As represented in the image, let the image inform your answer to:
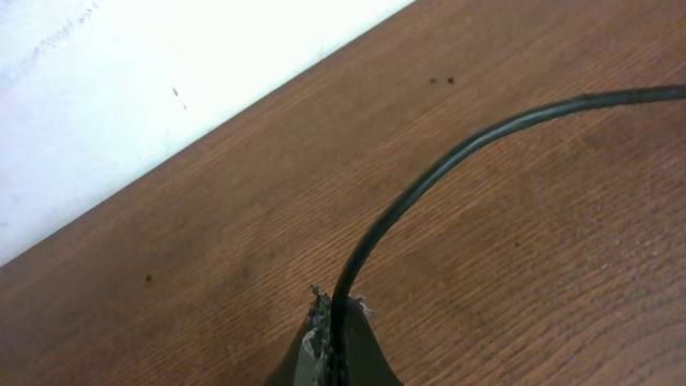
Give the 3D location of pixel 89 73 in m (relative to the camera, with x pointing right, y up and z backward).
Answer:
(-0.133, 0.063, -0.181)

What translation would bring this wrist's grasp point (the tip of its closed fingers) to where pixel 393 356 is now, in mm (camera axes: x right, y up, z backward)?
(22, -33, -47)

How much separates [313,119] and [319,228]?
76 mm

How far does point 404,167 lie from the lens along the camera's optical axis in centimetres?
18.3

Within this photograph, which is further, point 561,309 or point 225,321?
point 225,321

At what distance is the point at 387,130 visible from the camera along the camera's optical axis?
0.199 m

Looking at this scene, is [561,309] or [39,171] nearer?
[561,309]

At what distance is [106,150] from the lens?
21.4 centimetres

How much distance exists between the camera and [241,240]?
0.193 metres

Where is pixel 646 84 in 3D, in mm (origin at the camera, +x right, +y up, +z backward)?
(146, 53, -165)

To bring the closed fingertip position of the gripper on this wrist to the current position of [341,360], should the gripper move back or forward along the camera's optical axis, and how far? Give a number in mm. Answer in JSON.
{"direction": "back", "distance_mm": 32}

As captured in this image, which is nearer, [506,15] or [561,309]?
[561,309]

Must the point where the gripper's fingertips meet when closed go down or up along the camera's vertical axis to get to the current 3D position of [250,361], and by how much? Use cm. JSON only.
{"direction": "down", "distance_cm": 4.3}

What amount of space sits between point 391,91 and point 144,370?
0.664ft

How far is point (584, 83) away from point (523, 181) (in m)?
0.066

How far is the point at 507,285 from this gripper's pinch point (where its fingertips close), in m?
0.083

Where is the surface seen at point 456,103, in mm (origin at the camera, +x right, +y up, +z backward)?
(62, 50, -193)

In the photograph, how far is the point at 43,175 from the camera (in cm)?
20.6

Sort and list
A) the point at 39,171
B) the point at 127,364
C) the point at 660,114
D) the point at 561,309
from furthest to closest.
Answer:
the point at 39,171
the point at 127,364
the point at 660,114
the point at 561,309

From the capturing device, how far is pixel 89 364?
0.604 ft

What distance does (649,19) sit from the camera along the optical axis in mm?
182

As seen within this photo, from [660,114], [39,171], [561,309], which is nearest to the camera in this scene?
[561,309]

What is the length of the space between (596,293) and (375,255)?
89 mm

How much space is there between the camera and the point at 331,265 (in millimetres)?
170

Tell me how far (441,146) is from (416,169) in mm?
19

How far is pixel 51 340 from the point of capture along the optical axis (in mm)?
199

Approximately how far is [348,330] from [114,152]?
0.696 ft
